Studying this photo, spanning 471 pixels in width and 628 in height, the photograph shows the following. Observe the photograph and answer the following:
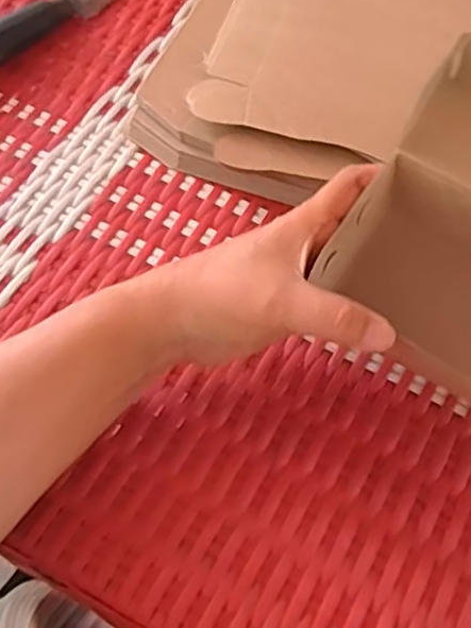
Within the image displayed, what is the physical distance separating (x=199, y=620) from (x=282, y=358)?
0.449 feet

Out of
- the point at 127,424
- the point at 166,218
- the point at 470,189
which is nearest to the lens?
the point at 470,189

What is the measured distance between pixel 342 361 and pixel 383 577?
11.2 cm

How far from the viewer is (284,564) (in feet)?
1.135

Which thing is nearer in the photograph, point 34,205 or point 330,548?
point 330,548

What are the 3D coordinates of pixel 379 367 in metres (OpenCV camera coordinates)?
(0.080, 0.029, 0.393)

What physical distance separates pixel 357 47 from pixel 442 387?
22.9cm

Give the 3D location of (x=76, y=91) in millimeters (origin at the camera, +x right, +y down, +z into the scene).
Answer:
(-110, -153, 482)

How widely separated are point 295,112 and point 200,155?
0.066 metres

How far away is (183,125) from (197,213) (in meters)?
0.058

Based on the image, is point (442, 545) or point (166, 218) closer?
point (442, 545)

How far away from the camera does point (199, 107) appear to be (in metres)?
0.437

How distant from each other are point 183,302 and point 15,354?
0.255 feet

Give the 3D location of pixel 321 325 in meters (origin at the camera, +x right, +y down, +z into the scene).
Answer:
(0.038, 0.005, 0.307)

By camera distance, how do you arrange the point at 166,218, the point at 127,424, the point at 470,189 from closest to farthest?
the point at 470,189
the point at 127,424
the point at 166,218

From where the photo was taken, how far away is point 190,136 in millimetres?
444

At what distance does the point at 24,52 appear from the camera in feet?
1.603

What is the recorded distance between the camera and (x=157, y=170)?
453 mm

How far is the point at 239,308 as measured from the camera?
0.316 m

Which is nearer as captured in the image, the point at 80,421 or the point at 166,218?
the point at 80,421

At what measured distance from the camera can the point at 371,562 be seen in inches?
13.64

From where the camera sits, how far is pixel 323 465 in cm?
36.9

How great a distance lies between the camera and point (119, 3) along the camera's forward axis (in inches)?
20.44
